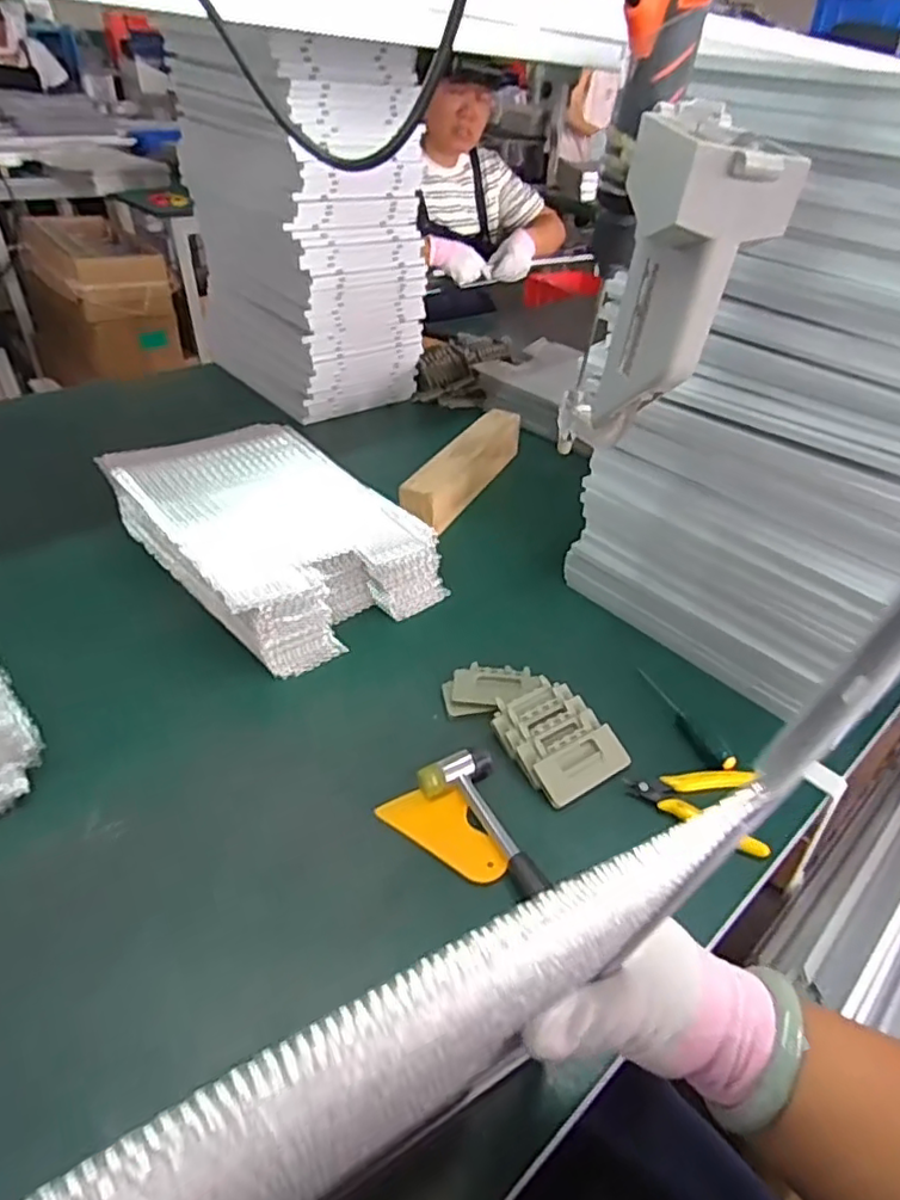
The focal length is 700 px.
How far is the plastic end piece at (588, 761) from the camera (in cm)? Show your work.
Edges: (540, 789), (619, 739)
True size ~ 8.0 cm
Size in pixels = sqrt((619 - 540)**2 + (789 - 739)**2) = 93 px
Distance from the camera = focal length * true size / size in pixels = 700 * 8.0 / 93 = 60.2 cm
